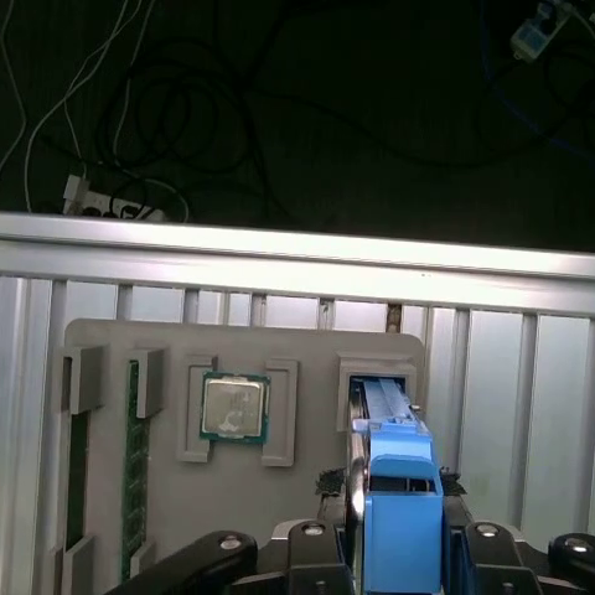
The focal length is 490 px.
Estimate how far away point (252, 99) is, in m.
1.11
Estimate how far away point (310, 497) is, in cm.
27.8
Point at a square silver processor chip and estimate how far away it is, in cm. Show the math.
Location: (233, 399)
Edge pixels: (232, 438), (236, 375)
Apparent size = √((236 - 232)² + (438 - 375)²) = 63 px
True size ≈ 3.5 cm
Depth = focal length × true size / apparent size = 490 × 3.5 / 63 = 27.2 cm
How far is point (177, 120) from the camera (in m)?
1.12
